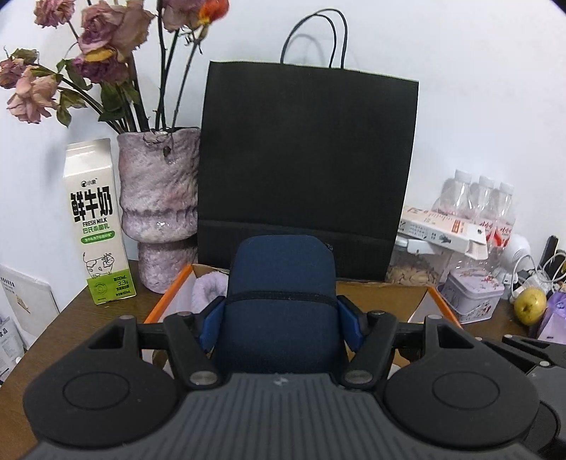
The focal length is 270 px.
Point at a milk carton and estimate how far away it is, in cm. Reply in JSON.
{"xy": [97, 219], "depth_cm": 29.0}
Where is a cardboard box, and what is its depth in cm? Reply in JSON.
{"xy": [382, 294], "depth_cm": 32.6}
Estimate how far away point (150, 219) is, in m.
0.32
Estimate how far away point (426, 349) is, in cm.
6.9
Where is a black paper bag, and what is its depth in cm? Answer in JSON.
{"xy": [308, 170], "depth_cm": 29.8}
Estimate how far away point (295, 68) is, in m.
0.26
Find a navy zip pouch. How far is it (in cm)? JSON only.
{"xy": [281, 283], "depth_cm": 14.2}
